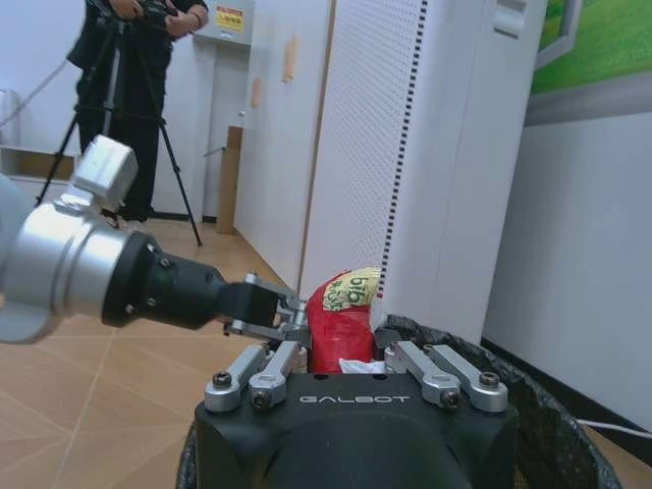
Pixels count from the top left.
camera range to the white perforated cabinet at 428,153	78.2 centimetres
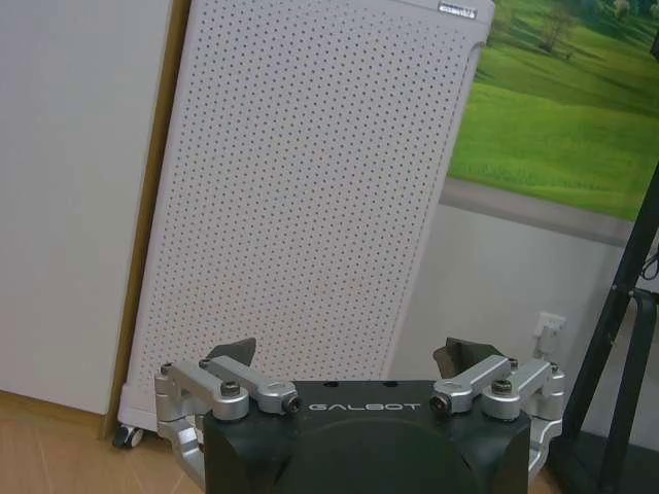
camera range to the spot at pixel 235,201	80.0 centimetres
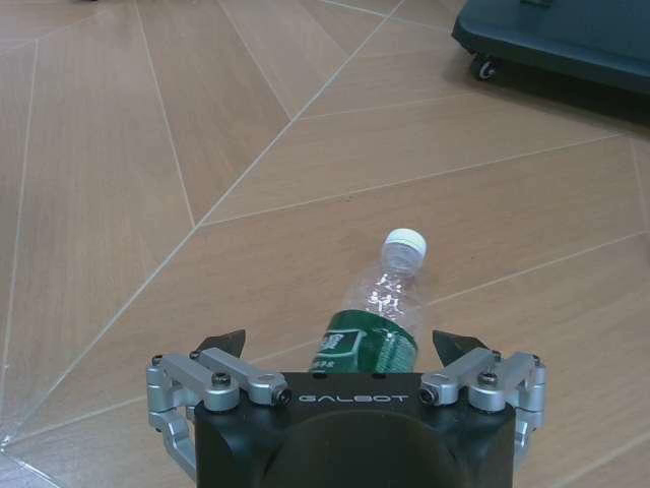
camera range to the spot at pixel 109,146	42.3 centimetres
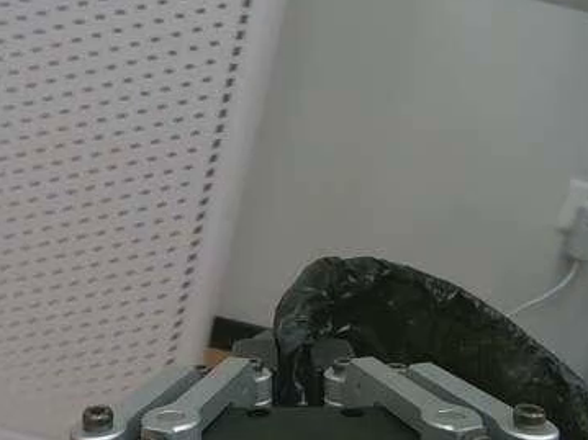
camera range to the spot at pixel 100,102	56.4 centimetres
